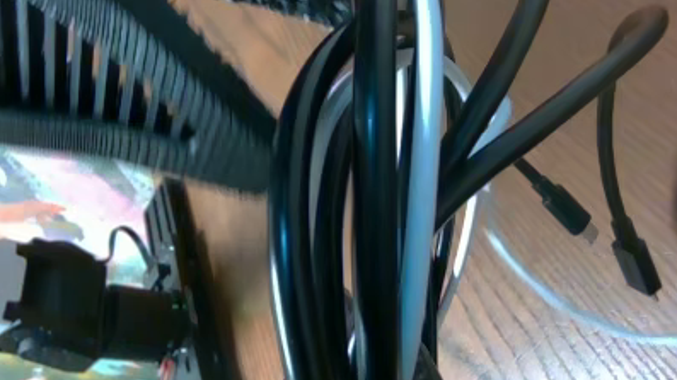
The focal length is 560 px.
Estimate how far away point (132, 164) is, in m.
0.101
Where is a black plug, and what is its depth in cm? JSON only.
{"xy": [630, 247], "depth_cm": 22.7}
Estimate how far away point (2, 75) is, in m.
0.103
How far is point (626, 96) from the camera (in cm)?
24.8
